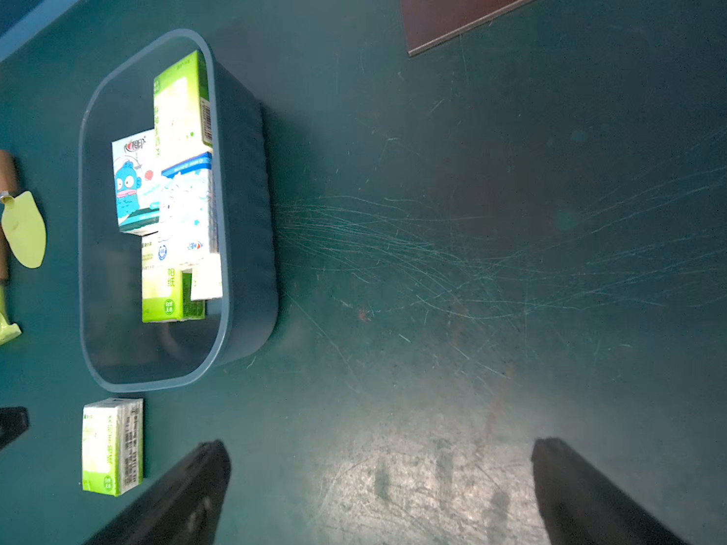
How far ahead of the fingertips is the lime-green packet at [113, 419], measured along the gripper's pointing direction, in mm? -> around 154 millimeters
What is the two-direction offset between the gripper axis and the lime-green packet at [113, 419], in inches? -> left: 9.5 inches; down: 6.2 inches
